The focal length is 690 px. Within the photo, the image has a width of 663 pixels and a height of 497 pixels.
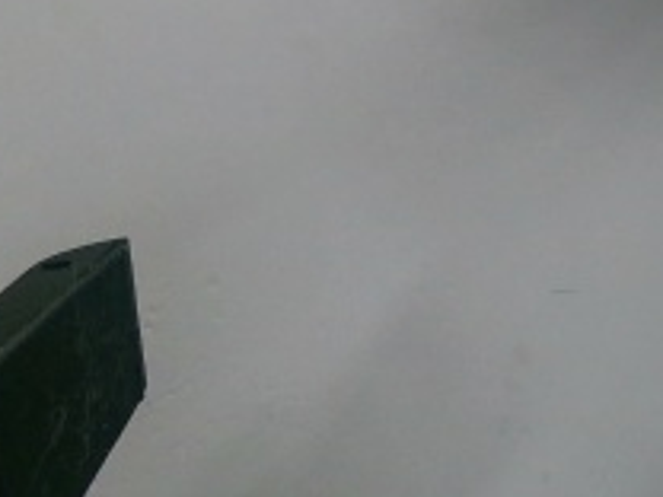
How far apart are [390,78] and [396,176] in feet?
0.14

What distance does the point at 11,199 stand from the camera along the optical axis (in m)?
0.19

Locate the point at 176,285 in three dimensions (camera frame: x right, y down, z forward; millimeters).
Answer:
(-39, 10, 181)

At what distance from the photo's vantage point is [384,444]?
15.9 cm

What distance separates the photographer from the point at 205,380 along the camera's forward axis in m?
0.17

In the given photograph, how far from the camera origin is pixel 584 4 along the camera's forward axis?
0.849ft

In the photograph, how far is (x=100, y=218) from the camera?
0.19 metres

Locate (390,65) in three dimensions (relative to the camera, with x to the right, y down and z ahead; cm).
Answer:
(2.0, -6.0, 23.3)

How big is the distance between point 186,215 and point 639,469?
0.439 ft

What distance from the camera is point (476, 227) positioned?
7.76 inches

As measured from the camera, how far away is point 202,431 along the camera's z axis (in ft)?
0.52

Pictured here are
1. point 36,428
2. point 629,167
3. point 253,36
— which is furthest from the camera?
point 253,36

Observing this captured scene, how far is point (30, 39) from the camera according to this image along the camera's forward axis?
22.8 centimetres

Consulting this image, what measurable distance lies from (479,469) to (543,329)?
0.143 ft

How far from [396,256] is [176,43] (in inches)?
4.14

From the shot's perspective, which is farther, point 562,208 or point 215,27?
point 215,27

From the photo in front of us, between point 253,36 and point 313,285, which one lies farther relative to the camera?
point 253,36

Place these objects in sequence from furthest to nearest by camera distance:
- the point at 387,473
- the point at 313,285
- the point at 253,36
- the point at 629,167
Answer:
1. the point at 253,36
2. the point at 629,167
3. the point at 313,285
4. the point at 387,473

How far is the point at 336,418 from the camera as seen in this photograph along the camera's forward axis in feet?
0.53

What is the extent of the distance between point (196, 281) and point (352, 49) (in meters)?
0.10

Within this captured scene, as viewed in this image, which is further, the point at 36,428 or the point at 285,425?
the point at 285,425

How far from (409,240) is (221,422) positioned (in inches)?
2.82

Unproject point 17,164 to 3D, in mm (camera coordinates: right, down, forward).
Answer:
(-87, -23, 200)
